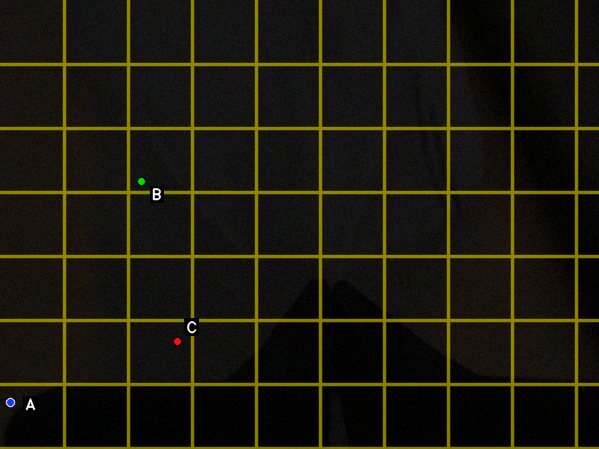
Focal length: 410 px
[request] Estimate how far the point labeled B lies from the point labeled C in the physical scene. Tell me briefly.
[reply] I get 11.5 cm.
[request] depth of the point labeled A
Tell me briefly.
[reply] Roughly 24.1 cm.
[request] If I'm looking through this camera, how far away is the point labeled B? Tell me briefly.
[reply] About 28.8 cm.
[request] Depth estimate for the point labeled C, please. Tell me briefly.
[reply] Around 26.2 cm.
